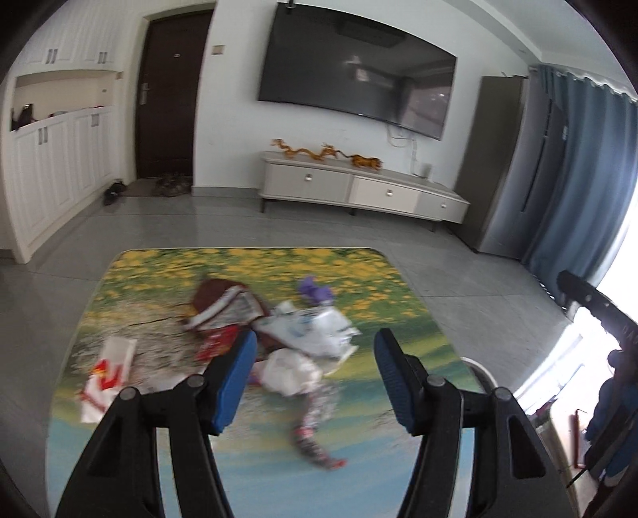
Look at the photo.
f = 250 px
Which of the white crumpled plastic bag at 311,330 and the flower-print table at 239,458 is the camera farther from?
the white crumpled plastic bag

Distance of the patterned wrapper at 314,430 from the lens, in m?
approximately 0.218 m

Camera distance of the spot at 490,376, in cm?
approximately 51.7 cm

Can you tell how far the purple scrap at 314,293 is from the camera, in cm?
approximately 36.0 cm

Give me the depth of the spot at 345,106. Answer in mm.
approximately 1539 mm

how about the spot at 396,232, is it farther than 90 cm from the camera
yep

